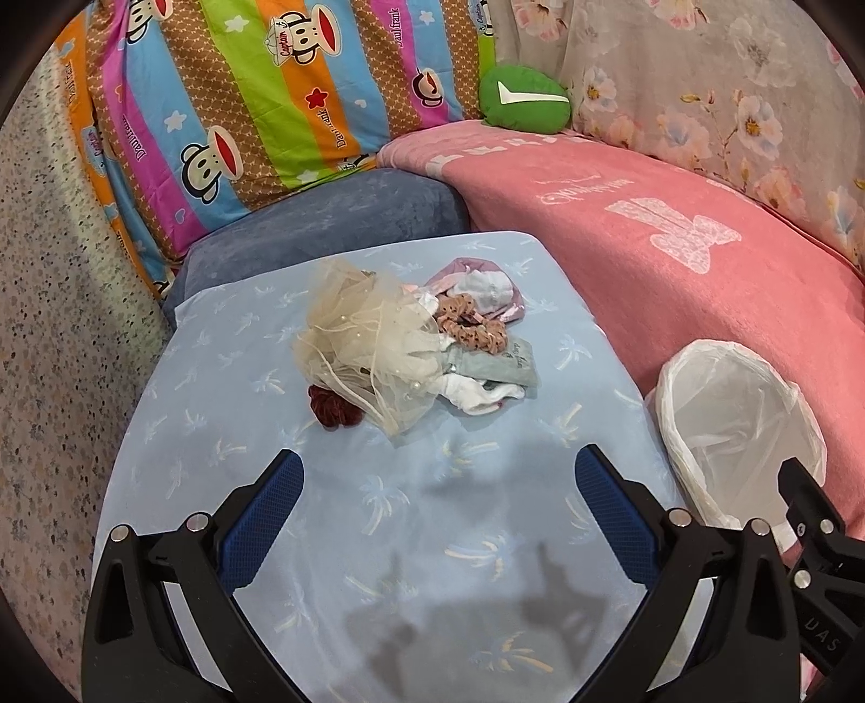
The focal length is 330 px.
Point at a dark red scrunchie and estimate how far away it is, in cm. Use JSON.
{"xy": [333, 406], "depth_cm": 29.8}
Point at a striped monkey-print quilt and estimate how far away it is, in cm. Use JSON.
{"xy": [244, 108], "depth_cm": 59.6}
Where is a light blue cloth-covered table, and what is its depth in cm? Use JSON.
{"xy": [227, 379], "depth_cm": 36.6}
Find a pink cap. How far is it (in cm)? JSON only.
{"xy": [513, 305], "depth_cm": 36.8}
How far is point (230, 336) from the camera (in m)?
0.43
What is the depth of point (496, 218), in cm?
65.2
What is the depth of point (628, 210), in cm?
48.0
